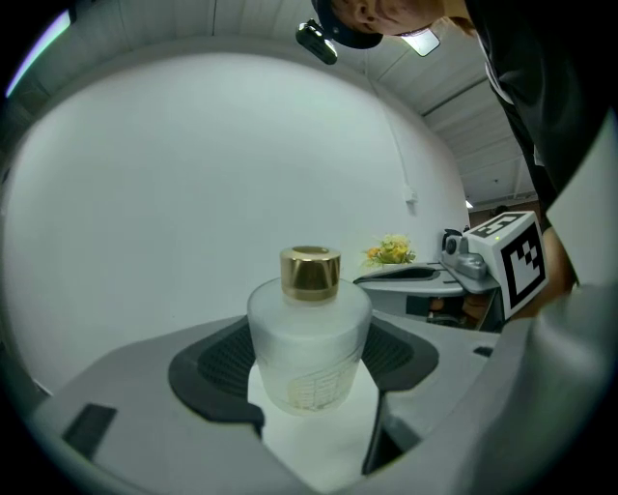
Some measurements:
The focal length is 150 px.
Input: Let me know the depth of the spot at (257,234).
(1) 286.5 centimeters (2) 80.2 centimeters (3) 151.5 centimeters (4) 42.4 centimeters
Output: 4
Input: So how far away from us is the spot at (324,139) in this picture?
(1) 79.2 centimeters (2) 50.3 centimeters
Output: 2
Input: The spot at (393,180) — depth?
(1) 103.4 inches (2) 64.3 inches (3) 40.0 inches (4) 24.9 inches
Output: 4
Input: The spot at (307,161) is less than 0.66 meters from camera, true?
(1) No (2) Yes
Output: 2
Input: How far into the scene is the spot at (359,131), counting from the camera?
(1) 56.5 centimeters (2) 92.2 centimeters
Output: 1
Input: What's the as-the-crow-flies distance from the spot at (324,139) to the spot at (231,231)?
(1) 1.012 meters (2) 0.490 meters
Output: 2
